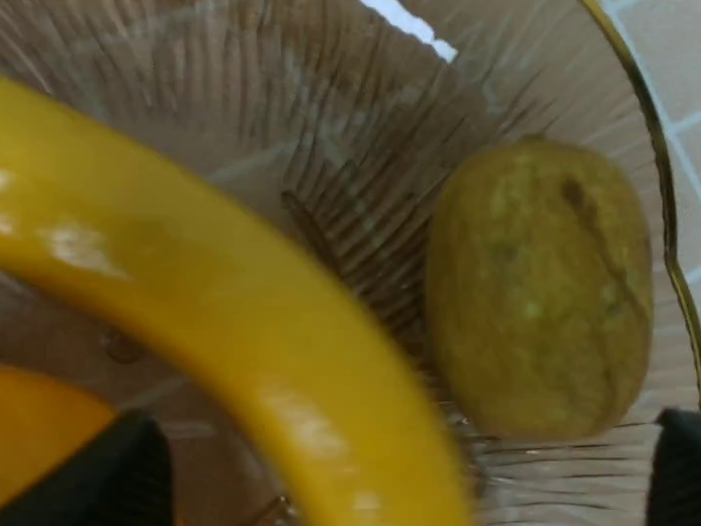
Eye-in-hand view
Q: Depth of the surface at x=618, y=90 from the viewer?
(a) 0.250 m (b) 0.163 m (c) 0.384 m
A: a
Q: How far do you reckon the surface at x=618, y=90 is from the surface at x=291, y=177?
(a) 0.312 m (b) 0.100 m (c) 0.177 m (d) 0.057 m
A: b
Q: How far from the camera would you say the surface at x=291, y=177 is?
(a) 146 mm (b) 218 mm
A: b
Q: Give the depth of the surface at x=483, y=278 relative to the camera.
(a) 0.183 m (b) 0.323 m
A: a
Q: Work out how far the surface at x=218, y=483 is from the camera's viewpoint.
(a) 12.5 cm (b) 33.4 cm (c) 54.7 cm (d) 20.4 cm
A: d
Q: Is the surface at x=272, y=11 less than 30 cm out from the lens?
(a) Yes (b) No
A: a
